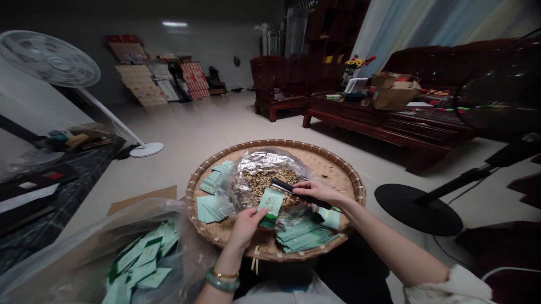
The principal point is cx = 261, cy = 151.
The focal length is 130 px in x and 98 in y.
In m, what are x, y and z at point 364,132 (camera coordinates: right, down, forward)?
(1.016, -0.254, 1.299)

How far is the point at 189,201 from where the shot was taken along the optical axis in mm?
477

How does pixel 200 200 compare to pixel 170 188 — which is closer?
pixel 200 200

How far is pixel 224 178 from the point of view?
0.438 meters

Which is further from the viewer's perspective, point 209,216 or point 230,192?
point 209,216

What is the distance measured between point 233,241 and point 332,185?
1.480ft

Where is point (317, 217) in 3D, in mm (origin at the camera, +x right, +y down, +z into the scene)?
(167, 260, 389)

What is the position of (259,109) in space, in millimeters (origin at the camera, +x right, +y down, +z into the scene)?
(-34, -1071, 2493)

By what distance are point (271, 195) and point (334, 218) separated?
0.244m

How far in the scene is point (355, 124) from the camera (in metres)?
1.298

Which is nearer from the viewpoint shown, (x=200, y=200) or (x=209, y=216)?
(x=209, y=216)

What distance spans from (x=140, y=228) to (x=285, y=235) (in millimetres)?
706

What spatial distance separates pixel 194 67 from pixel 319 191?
5.266 meters

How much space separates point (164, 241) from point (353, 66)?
3.674 metres

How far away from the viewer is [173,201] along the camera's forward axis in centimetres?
52.9

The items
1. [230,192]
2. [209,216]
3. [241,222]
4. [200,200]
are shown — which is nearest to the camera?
[241,222]

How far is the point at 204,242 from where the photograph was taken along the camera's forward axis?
411 millimetres

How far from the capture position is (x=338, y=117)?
1.419 meters

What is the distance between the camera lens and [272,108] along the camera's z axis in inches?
77.38

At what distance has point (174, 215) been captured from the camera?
1.855 ft

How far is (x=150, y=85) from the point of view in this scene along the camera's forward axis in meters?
3.582

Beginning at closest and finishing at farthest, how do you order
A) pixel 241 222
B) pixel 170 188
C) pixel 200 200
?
pixel 241 222, pixel 200 200, pixel 170 188

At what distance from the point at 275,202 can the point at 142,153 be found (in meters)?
1.995
